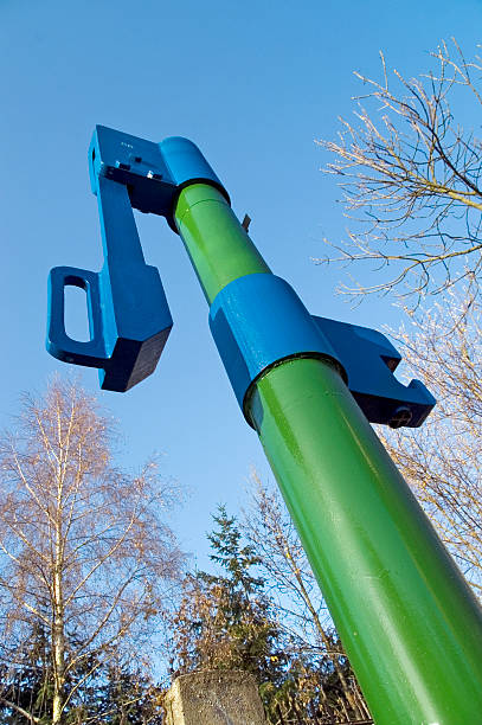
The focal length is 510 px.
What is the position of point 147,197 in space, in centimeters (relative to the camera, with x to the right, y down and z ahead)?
(-38, -68, 209)

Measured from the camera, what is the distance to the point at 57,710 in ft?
20.6

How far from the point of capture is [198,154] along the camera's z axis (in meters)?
2.32

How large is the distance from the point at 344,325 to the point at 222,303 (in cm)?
54

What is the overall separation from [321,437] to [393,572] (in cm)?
31

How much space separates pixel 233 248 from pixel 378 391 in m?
0.66

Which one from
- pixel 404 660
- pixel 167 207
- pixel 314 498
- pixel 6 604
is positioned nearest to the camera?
pixel 404 660

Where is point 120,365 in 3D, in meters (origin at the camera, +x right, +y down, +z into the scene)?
(-0.36, 0.01, 1.51)

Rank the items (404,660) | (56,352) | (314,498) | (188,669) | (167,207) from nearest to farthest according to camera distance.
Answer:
(404,660)
(314,498)
(56,352)
(167,207)
(188,669)

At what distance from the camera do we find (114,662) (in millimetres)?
8391

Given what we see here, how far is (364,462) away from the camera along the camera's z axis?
1080mm

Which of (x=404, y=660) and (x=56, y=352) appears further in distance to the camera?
(x=56, y=352)

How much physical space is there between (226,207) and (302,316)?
2.38 feet

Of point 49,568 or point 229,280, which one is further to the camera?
point 49,568

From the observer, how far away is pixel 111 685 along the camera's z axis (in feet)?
33.1

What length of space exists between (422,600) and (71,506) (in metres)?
8.11

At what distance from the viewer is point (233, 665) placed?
36.0ft

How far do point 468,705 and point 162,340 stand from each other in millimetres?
1135

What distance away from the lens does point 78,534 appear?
8086 mm

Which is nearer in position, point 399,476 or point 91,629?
point 399,476

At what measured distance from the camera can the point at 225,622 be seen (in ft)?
39.4

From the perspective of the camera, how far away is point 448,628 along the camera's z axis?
2.76 ft

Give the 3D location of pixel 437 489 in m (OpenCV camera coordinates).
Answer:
(3.03, 1.96, 7.85)
